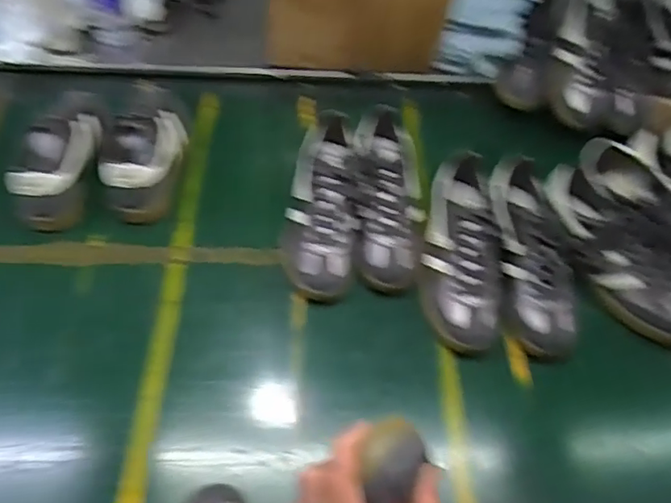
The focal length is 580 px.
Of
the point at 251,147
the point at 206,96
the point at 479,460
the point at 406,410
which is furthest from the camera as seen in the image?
the point at 479,460

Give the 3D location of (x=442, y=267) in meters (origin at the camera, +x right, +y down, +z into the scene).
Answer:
(0.143, 0.021, 0.772)

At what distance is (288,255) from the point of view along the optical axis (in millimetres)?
800

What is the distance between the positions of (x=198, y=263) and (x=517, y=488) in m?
0.798

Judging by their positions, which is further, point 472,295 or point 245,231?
point 245,231

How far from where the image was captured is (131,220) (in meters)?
0.815

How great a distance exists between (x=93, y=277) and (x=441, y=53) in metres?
0.684

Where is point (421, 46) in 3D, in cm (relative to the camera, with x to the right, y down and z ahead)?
(14.9, -35.6, 100.2)

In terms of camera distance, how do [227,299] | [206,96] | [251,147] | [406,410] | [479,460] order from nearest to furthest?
[406,410], [227,299], [251,147], [206,96], [479,460]

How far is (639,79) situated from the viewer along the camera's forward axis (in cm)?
98.1

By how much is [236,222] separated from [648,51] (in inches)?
29.53

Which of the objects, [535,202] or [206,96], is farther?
[206,96]

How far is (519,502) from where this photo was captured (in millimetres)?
1150

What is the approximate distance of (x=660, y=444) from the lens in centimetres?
85.3

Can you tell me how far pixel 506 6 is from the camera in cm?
94.8

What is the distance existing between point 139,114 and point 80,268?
0.251m

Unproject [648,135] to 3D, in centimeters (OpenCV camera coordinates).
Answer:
(47.5, -17.6, 88.0)

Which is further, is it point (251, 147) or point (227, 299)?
point (251, 147)

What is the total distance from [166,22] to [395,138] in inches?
21.75

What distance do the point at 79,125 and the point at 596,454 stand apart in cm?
98.6

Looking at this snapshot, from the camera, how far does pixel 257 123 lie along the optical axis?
91.5 cm

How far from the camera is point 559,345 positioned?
0.769 m

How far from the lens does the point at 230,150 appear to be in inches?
35.60
